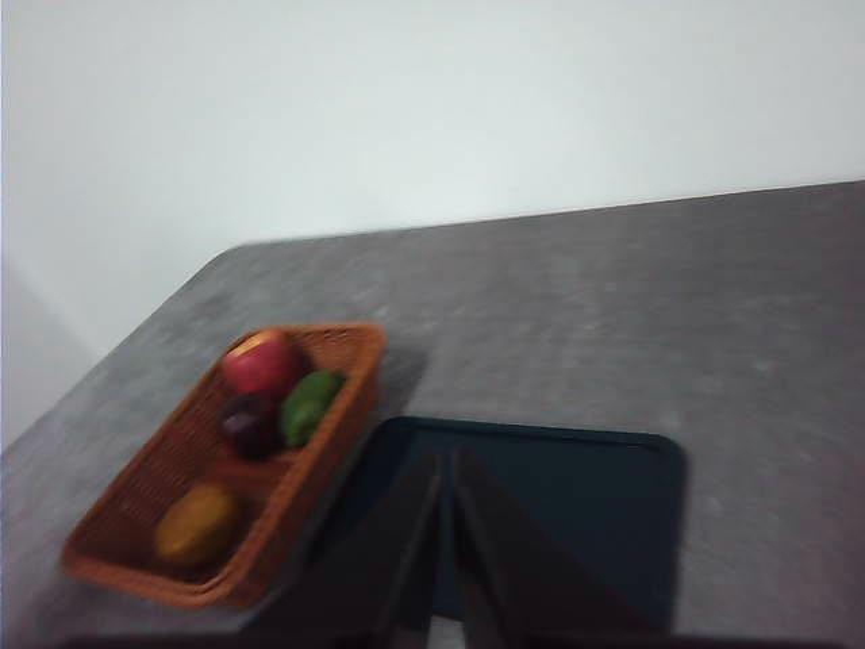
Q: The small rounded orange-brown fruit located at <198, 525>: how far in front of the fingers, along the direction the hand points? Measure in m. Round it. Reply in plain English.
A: Measured along the approach axis, the fingertips are short of the small rounded orange-brown fruit located at <198, 525> by 0.28 meters.
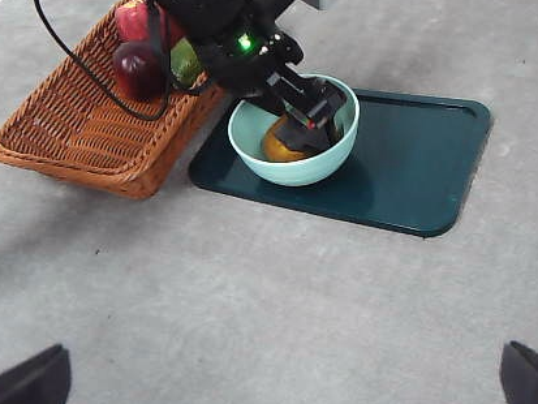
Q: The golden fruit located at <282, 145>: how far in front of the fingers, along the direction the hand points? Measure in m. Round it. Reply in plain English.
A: Measured along the approach axis, the fingertips are short of the golden fruit located at <282, 145> by 0.42 meters.
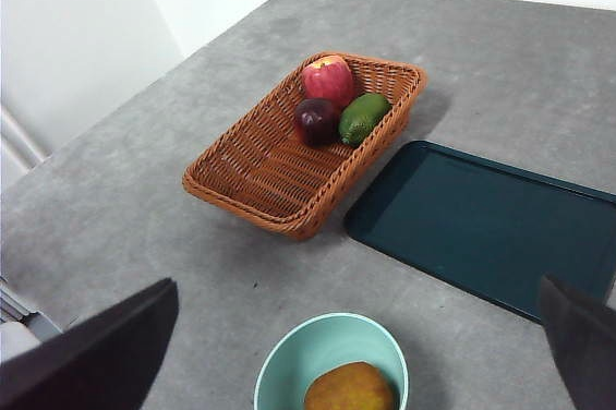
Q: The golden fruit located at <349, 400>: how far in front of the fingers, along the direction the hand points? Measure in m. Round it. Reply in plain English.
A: Measured along the approach axis, the fingertips are short of the golden fruit located at <349, 400> by 0.19 meters.
